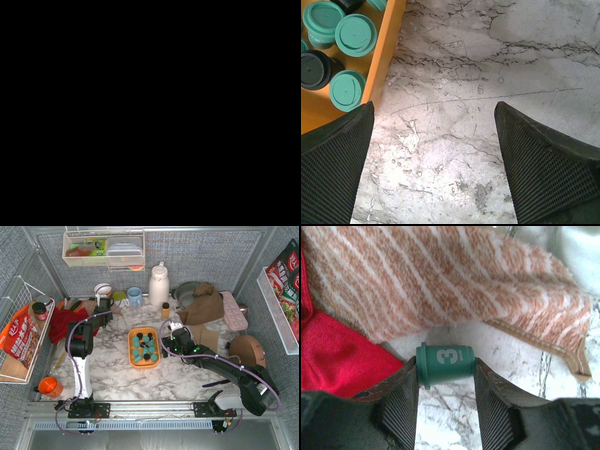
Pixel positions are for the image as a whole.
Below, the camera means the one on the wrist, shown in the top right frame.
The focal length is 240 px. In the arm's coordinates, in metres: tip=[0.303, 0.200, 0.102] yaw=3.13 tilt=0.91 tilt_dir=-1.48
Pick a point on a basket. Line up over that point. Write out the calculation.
Basket: pixel (392, 26)
Where the gripper would land: (444, 100)
Gap right in the image: about -0.037 m
Gap up in the image: about 0.064 m
Image right, in the arm's axes = (cos(yaw), sin(yaw)) = (cos(3.13), sin(3.13)) = (-1.000, 0.012)
Image up, in the arm's axes = (-sin(yaw), cos(yaw)) = (-0.012, -1.000)
Move = gap right * image right + gap up * image up = -0.037 * (-1.000, 0.012) + 0.064 * (-0.012, -1.000) = (0.036, -0.064) m
New position = tip + move = (0.303, 0.200) + (0.036, -0.064) = (0.339, 0.136) m
Length of the move = sqrt(0.036^2 + (-0.064)^2) = 0.073 m
Already lined up (within 0.02 m)? 0.073 >= 0.02, so no
